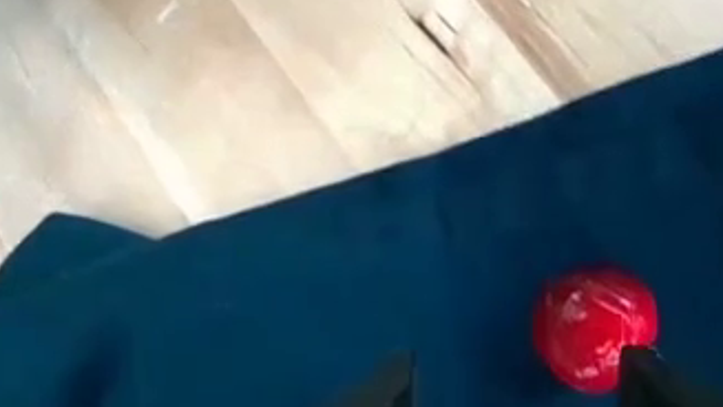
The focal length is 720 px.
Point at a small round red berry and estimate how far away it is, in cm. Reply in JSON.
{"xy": [593, 328], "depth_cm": 12.5}
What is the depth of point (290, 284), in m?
0.148
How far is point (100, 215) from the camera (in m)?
0.190
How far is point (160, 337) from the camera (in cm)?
13.9
